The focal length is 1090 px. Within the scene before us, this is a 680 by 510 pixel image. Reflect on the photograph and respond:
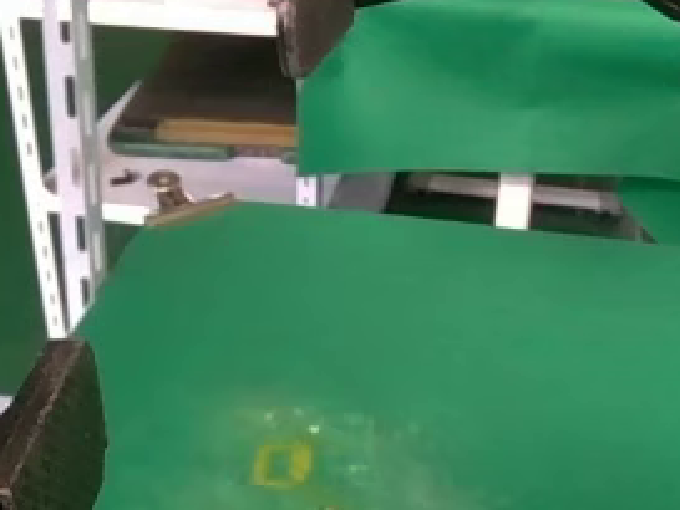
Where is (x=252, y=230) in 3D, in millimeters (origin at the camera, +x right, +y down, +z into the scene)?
(-63, -18, 799)

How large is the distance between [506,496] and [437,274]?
21.9 cm

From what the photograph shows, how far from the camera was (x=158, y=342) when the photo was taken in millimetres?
670

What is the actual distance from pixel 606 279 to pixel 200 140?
1.205m

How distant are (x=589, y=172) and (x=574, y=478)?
83.7cm

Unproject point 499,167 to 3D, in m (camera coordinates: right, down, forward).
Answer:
(0.203, -0.110, 1.377)

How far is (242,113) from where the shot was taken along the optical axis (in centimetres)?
194.6

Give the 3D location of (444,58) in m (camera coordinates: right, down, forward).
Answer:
(0.127, -0.237, 1.319)

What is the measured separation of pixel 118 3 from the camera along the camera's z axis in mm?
1551

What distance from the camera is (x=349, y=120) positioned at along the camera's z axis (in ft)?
4.492

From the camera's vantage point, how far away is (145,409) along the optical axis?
2.025 ft

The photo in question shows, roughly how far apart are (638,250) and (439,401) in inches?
9.95

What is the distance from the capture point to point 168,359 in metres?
0.657

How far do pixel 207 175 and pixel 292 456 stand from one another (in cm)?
132.8

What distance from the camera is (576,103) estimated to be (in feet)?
4.353

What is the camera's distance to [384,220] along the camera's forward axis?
0.820 m

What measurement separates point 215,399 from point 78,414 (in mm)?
486

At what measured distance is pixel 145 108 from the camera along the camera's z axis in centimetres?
196.2
